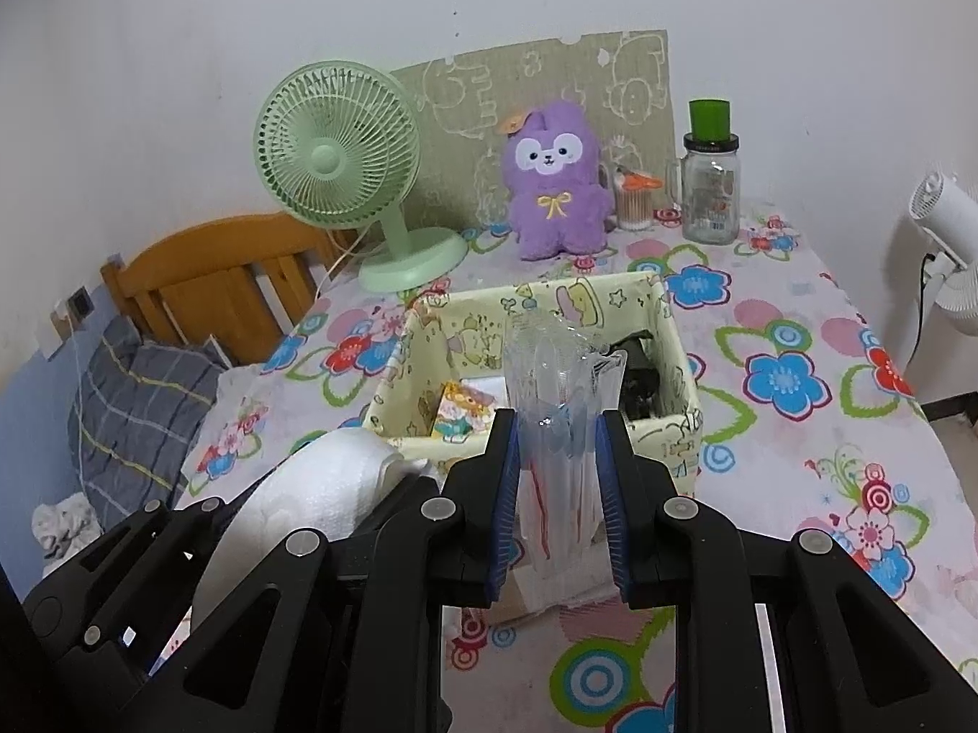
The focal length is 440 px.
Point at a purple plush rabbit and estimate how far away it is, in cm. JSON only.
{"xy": [558, 207], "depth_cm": 55.3}
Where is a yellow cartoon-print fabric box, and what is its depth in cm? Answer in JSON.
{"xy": [453, 334], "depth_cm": 36.3}
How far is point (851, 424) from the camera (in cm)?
29.1
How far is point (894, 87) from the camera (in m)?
0.51
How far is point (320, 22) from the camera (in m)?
0.52
